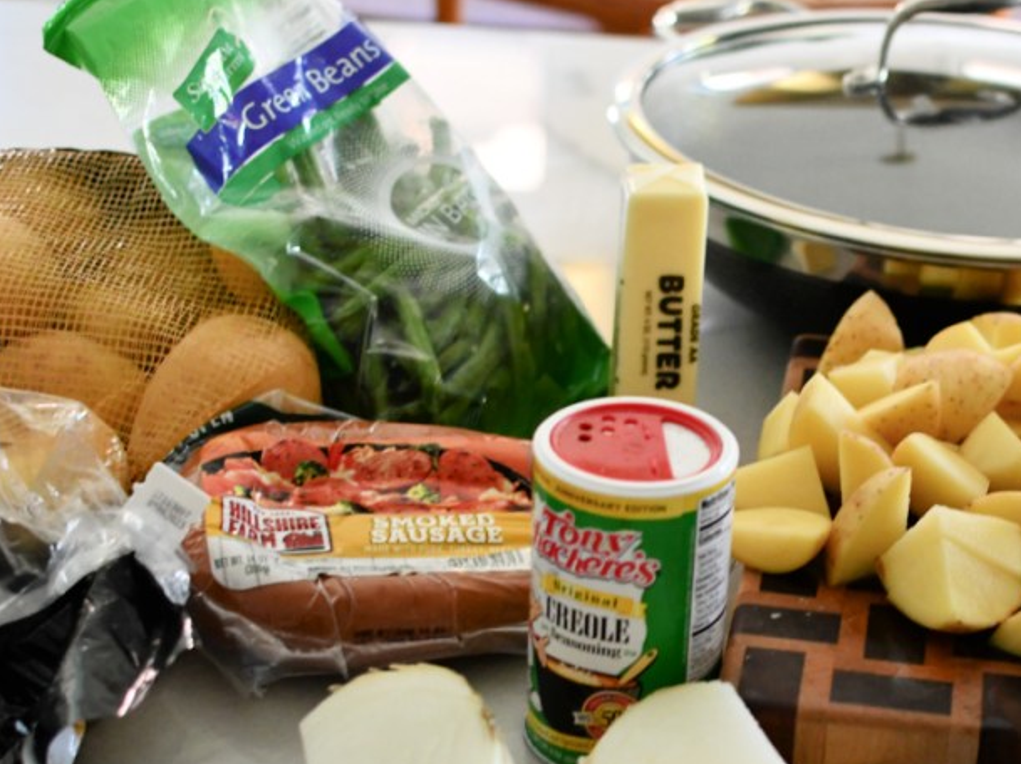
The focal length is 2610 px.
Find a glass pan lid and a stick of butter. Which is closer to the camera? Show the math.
Glass pan lid: pixel (961, 136), depth ≈ 118.5 cm
Stick of butter: pixel (661, 282), depth ≈ 101.9 cm
Compare the depths: 101.9 < 118.5
Closer: stick of butter
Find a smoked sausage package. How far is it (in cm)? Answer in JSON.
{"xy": [352, 545], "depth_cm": 95.5}
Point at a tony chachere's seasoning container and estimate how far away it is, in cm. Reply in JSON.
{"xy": [624, 562], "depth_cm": 87.5}
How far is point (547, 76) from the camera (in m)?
1.544
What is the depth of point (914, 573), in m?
0.939
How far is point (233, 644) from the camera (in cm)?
94.9
